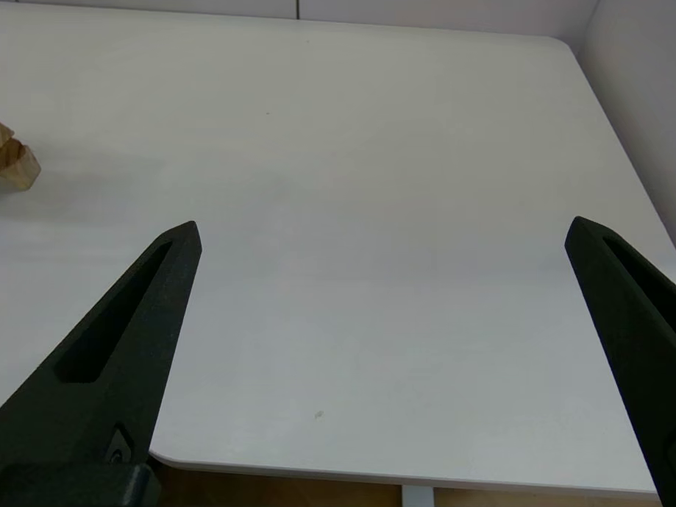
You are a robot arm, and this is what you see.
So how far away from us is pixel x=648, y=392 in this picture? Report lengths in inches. 3.4in
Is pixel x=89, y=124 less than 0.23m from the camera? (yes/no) no
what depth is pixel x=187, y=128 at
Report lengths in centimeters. 50.7cm
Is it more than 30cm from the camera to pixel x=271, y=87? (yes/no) yes
